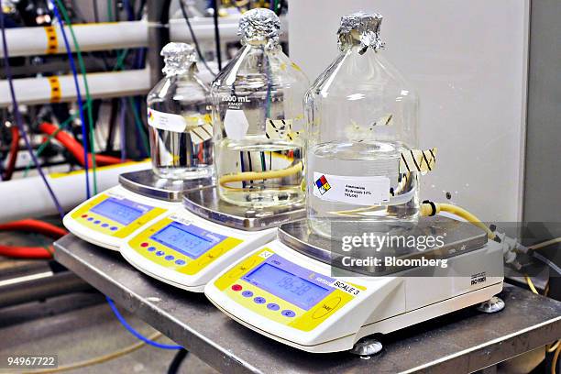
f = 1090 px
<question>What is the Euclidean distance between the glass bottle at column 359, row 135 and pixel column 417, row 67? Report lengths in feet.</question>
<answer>0.4 feet</answer>
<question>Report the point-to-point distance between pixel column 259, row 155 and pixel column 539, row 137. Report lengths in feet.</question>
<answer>1.2 feet</answer>
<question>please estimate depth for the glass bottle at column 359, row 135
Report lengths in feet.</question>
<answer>4.5 feet</answer>
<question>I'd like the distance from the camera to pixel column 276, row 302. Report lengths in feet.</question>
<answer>4.0 feet</answer>
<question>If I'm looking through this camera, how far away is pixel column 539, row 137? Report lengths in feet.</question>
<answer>4.3 feet</answer>
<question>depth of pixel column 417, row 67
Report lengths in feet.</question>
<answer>4.6 feet</answer>
